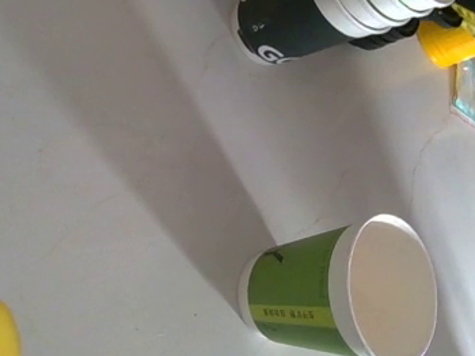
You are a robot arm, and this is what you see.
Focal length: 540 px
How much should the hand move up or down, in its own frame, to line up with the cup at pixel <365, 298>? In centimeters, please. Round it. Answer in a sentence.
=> For the arm to point straight at the cup at pixel <365, 298>, its up/down shift in the gripper's own frame is 19 centimeters down.
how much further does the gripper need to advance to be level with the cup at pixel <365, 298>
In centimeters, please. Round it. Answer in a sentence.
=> Only counting the approach direction, the cup at pixel <365, 298> is forward of the fingertip plane by 21 centimeters.
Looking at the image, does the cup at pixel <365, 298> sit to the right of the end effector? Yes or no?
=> Yes.
